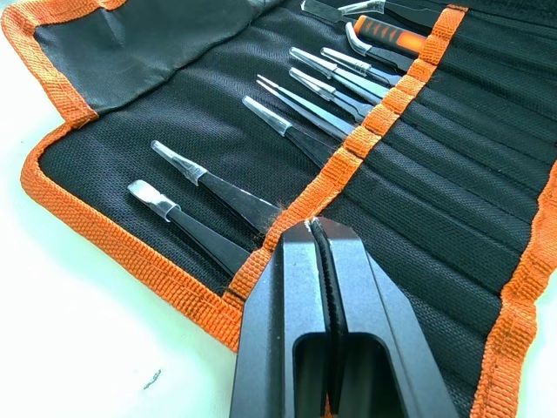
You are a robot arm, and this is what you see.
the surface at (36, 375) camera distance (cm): 8.7
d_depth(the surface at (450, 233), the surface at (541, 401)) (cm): 2.3
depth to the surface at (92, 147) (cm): 11.9
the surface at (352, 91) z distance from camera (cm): 13.9
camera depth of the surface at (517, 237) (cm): 10.5
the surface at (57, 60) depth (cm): 13.6
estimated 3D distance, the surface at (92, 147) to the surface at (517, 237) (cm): 14.3
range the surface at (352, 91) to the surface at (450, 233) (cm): 6.8
